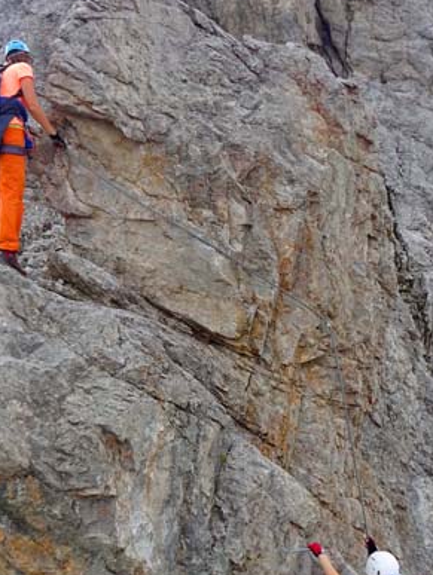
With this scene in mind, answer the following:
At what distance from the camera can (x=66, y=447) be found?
22.7 ft

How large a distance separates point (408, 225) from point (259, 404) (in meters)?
12.4

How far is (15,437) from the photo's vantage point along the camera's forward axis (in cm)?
677

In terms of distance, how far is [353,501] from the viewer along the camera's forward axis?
410 inches

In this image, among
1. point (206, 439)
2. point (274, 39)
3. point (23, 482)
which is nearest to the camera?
point (23, 482)

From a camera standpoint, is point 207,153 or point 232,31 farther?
point 232,31

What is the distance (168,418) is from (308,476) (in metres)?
3.20

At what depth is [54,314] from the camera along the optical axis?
7.83m

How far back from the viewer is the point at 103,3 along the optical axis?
10.4 m

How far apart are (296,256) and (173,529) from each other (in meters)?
4.75

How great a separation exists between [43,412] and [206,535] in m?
2.57

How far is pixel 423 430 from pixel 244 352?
458cm

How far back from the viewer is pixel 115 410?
7.37m

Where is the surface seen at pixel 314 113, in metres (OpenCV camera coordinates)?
(1.62, -2.88, 11.38)

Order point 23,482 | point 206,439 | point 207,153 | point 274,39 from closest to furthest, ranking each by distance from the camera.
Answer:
point 23,482 < point 206,439 < point 207,153 < point 274,39

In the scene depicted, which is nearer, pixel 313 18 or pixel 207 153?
pixel 207 153

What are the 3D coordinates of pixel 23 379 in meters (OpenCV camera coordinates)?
(-2.10, 1.00, 7.02)

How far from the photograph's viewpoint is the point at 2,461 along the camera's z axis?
21.9 ft

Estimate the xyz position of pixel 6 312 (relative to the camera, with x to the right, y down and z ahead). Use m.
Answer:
(-2.40, 0.29, 7.43)

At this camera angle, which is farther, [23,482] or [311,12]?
[311,12]

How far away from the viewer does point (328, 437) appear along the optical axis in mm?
10506

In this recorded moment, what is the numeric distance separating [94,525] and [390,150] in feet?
62.4

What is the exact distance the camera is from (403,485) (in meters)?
11.5
